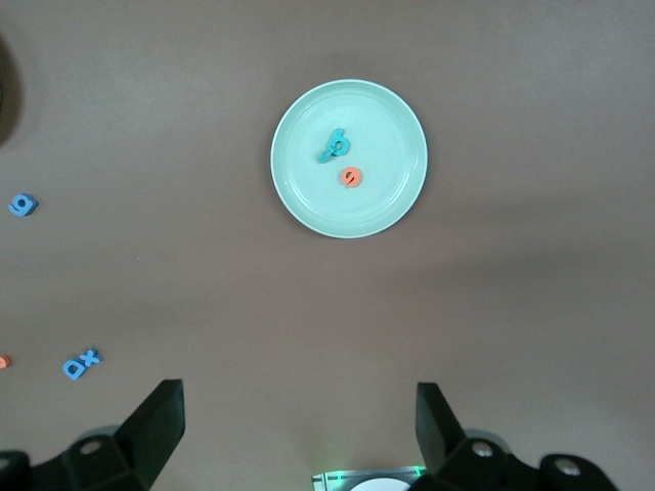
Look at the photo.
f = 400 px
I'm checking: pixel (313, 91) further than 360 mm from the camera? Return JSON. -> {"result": true}
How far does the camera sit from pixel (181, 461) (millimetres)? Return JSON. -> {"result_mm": 662}
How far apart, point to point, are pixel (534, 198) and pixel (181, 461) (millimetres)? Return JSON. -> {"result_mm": 691}
